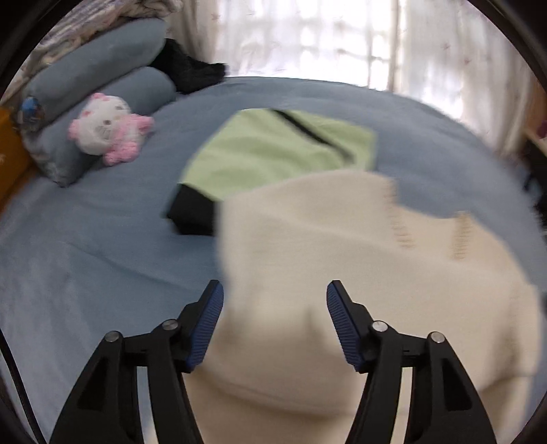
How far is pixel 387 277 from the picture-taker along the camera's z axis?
18.8 cm

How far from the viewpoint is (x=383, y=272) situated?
7.50 inches

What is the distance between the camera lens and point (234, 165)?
279 millimetres

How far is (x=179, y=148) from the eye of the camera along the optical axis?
398mm

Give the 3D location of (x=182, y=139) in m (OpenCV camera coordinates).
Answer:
(-0.211, -0.214, 0.426)

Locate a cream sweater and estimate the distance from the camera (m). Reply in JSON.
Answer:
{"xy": [342, 273], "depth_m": 0.191}

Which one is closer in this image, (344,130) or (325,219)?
(325,219)

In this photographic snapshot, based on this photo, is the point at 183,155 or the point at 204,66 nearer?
the point at 183,155

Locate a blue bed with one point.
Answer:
(85, 256)

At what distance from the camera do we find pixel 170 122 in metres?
0.505

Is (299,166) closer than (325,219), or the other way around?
(325,219)

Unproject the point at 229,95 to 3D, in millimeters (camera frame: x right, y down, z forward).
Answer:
(-148, -474, 618)

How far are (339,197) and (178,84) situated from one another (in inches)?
35.53

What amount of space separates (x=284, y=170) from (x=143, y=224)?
0.729 ft

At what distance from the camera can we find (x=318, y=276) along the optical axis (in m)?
0.190

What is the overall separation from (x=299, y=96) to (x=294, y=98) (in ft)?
0.120

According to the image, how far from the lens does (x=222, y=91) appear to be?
0.670 meters

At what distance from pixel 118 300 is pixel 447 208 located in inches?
20.64

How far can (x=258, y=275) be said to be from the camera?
0.627 ft
